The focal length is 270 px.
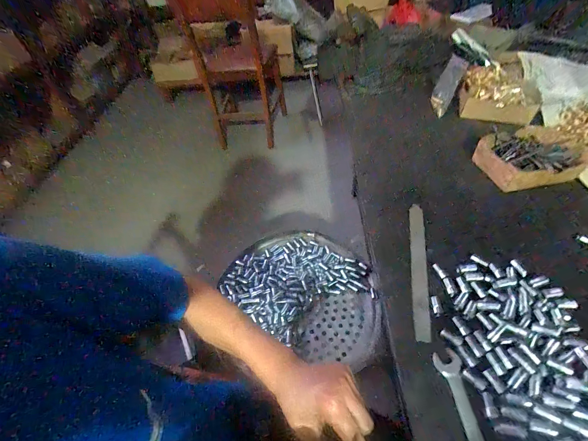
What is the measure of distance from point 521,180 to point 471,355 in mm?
375

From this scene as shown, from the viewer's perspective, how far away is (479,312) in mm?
389

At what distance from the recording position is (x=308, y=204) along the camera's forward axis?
1406 mm

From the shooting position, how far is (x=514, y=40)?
1.063 m

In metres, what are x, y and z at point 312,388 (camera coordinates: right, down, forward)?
(0.019, 0.173, 0.281)

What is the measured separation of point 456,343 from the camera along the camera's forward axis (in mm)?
368

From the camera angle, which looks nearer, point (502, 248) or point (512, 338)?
point (512, 338)

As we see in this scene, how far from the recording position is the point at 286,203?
4.695ft

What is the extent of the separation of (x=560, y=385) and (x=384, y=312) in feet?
1.003

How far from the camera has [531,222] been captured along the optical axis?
0.492 meters

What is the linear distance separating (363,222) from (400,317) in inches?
10.28

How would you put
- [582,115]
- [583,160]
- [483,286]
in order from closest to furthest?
[483,286] < [583,160] < [582,115]

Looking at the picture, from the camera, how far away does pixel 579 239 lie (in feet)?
1.511

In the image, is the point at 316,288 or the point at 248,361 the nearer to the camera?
the point at 248,361

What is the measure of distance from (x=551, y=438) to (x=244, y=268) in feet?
1.940

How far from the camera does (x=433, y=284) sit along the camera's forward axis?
430mm

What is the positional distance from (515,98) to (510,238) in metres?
0.401

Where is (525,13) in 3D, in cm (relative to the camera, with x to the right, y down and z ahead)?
(85.6, -76.7, 101.3)

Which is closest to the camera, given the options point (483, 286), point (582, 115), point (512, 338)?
point (512, 338)

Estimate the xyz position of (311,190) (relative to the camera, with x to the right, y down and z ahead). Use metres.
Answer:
(0.087, -0.154, 1.392)

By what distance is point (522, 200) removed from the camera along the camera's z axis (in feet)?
1.702

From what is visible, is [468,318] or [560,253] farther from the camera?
[560,253]

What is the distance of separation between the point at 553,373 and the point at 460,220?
0.267 meters
